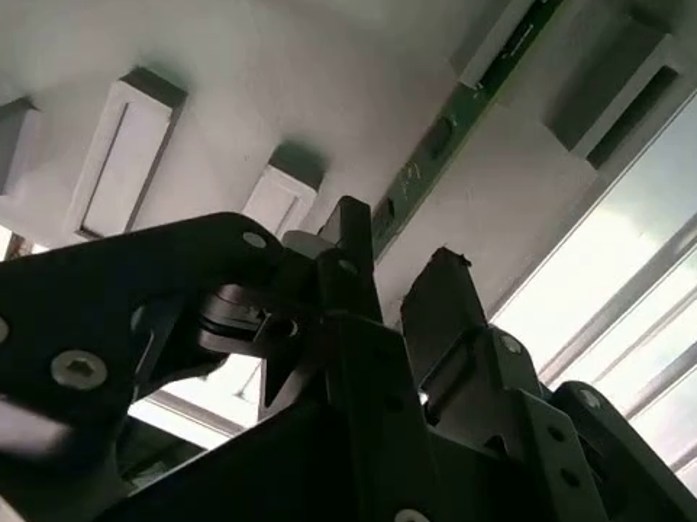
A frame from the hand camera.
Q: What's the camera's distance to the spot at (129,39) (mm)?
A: 167 millimetres
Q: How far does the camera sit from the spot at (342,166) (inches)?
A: 7.1 inches
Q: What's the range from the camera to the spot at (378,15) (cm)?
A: 16.0 centimetres
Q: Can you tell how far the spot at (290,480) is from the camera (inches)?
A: 2.8 inches
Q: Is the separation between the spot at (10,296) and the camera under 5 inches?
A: yes
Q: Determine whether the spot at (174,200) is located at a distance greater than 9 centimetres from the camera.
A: yes
